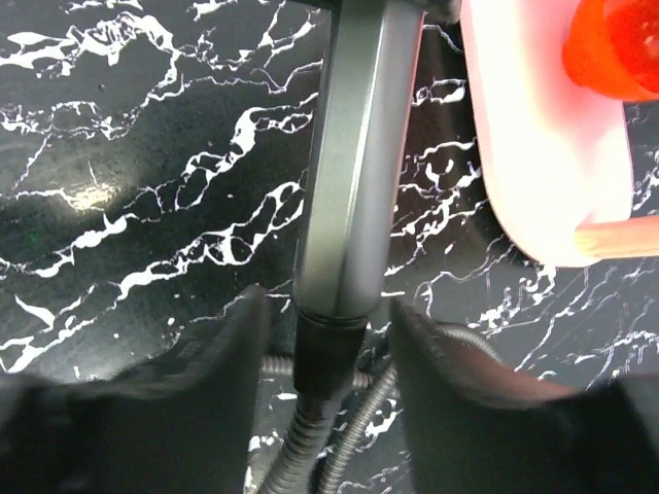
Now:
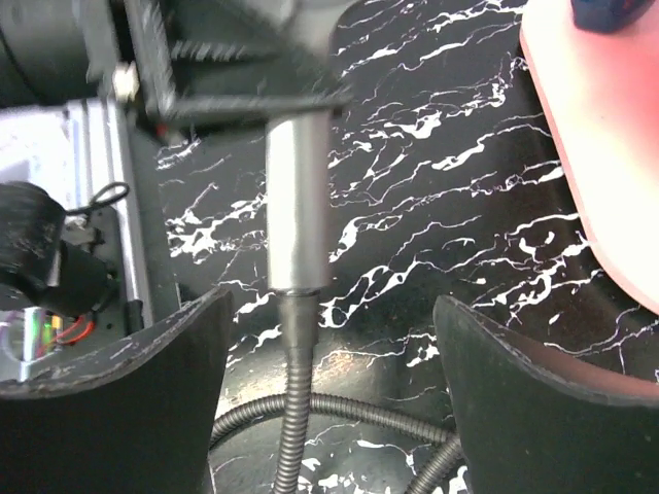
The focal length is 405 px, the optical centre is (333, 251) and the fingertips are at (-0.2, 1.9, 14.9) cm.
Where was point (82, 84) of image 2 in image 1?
out of view
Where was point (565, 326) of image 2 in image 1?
[456, 255]
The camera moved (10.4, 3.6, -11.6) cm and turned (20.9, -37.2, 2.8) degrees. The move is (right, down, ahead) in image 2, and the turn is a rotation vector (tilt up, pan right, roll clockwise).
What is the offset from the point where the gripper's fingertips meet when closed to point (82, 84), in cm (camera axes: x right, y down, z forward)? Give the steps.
Same point in image 1: out of view, so can't triangulate
Estimated depth ≈ 16.8 cm
Right of the camera ≈ -10.6 cm
Down from the camera ≈ -7.0 cm
Offset = (right, down, depth) - fingertips = (-10.6, -7.0, 16.8) - (-0.2, 1.9, 14.9) = (-10.4, -8.9, 1.9) cm
Between the fingers? no
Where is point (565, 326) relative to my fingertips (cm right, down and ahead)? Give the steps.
Same point in image 1: (456, 255)
Lens distortion: small
Corrected for the turn = (456, 255) rotated by (-20.9, 37.2, -2.8) degrees = (946, 454)
Disparity in x = 946 - 565 = 381 px
Pixels from centre = 946 - 333 = 613 px
Depth = (focal length × move right - pixels from centre × move ahead) / disparity = (405 × 10.4 - 613 × (-11.6)) / 381 = (4212 - (-7110.8)) / 381 = 11322.8 / 381 = 29.7 cm
Right of the camera ≈ 17.2 cm
Down from the camera ≈ 5.6 cm
Offset = (right, down, depth) - fingertips = (17.2, 5.6, 29.7) - (-0.2, 1.9, 14.9) = (17.4, 3.7, 14.8) cm
Between the fingers? no
